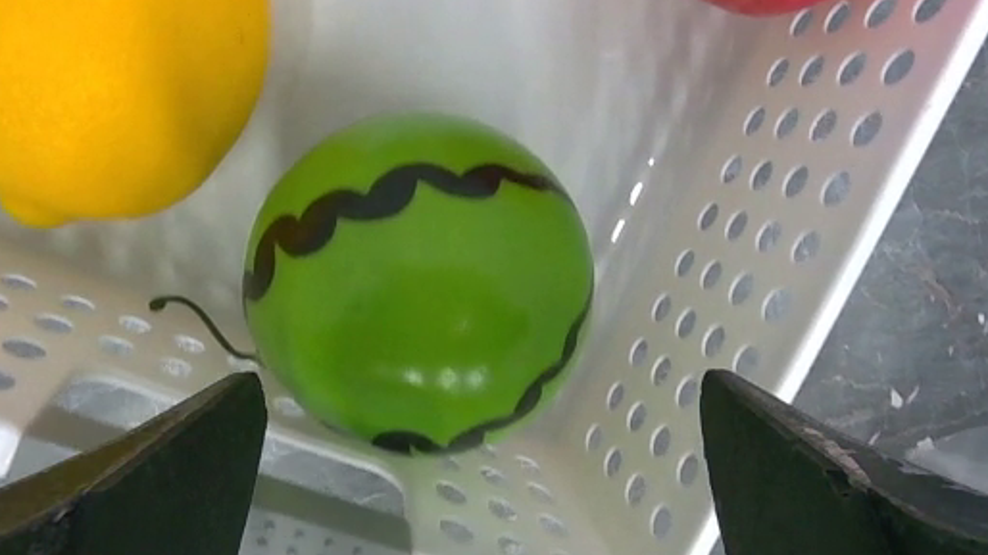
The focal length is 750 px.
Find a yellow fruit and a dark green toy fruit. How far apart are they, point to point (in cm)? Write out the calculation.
Yellow fruit: at (91, 22), depth: about 13.7 cm
Dark green toy fruit: at (421, 269), depth: about 14.8 cm
Difference across the image: about 7.5 cm
Depth difference = 14.8 - 13.7 = 1.1 cm
Total distance = sqrt(difference across the image^2 + depth difference^2) = sqrt(7.5^2 + 1.1^2) = 7.6 cm
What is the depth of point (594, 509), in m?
0.21
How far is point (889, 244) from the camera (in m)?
0.26
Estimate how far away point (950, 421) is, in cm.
27.8
